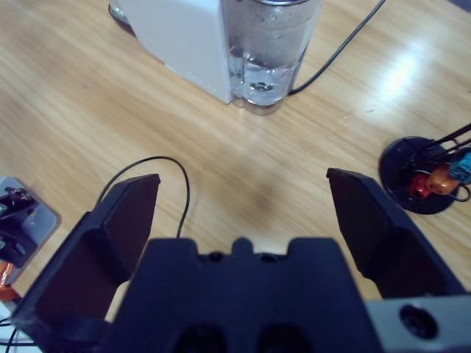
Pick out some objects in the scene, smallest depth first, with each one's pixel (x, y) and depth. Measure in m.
white coffee machine: [249, 54], 0.224 m
orange coffee capsule: [439, 181], 0.232 m
black capsule holder: [398, 164], 0.299 m

